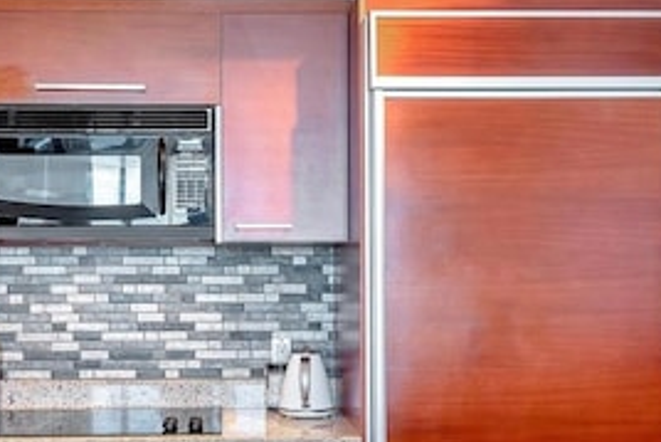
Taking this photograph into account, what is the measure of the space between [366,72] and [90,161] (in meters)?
0.87

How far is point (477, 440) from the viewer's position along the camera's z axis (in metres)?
2.48

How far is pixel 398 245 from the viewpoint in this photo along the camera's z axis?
2516 mm

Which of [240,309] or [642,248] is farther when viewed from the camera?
[240,309]

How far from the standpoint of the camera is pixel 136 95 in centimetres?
271

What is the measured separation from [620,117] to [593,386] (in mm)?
748

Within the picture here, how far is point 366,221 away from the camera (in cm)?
253

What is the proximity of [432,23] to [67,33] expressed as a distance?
3.52ft

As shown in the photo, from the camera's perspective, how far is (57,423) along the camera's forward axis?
8.66 ft

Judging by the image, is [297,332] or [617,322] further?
[297,332]

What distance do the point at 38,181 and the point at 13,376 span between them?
72 cm

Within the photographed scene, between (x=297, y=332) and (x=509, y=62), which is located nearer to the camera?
(x=509, y=62)

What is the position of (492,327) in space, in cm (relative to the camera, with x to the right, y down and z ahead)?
(44, 30, 252)

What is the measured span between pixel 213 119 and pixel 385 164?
1.88 feet

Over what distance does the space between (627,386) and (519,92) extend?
87 cm

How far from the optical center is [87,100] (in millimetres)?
2693

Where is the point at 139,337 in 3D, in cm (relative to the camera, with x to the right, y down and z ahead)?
(-66, 40, 301)

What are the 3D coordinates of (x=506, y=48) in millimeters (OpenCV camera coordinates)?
(477, -466, 2599)

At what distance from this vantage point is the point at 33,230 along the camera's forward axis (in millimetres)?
2663

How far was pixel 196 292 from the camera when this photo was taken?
10.0 feet

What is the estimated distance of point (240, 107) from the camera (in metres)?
2.77
